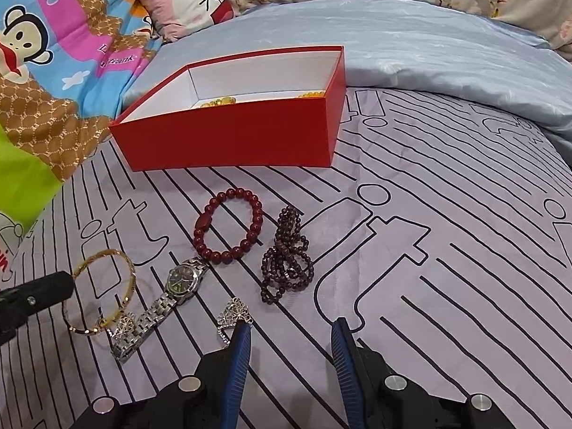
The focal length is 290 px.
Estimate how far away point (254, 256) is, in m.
0.198
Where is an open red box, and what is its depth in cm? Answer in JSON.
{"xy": [240, 133], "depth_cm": 23.0}
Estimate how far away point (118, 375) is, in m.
0.158
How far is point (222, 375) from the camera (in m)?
0.083
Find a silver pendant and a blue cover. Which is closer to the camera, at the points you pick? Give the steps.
Silver pendant: pixel (234, 310), depth ~ 17.7 cm
Blue cover: pixel (452, 49), depth ~ 38.1 cm
Compare the depths: 17.7 < 38.1
Answer: silver pendant
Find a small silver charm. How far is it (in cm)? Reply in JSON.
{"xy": [125, 322], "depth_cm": 18.1}
